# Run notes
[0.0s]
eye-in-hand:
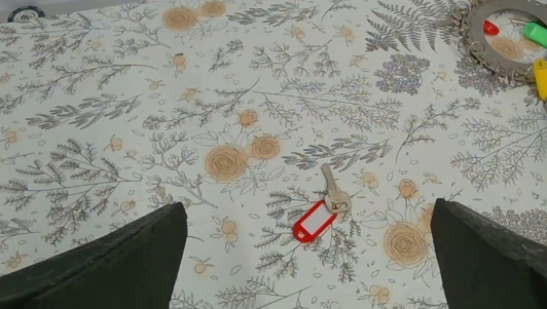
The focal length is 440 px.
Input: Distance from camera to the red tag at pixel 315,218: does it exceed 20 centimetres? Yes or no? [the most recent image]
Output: Yes
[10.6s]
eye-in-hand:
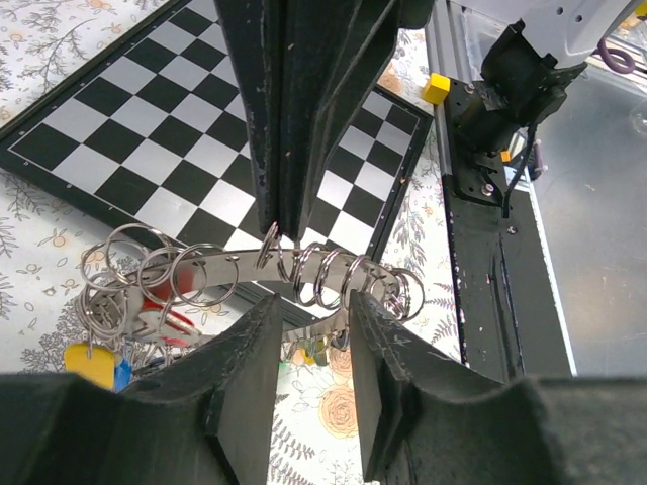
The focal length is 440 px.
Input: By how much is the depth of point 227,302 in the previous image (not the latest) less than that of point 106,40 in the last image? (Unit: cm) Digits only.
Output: 7.3
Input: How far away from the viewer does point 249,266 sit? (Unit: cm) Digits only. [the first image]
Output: 37.7
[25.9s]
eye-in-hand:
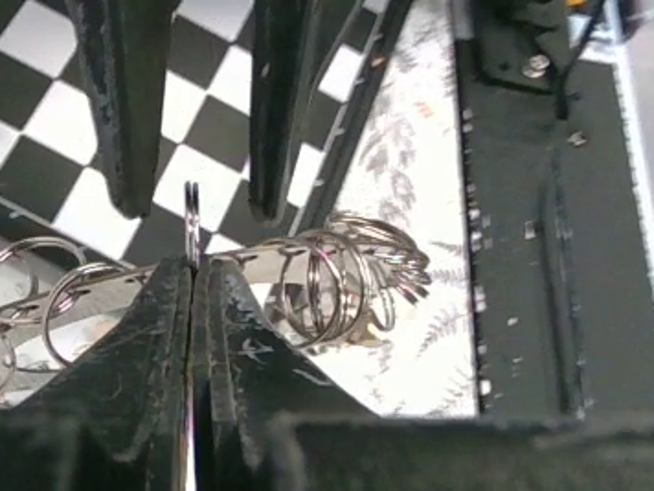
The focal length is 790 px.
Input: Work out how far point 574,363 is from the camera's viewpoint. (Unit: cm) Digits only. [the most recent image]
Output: 46.8
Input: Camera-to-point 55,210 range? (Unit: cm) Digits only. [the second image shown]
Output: 33.6
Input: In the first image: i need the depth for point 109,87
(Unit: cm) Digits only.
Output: 47.4
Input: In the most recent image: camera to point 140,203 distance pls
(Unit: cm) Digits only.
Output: 14.6
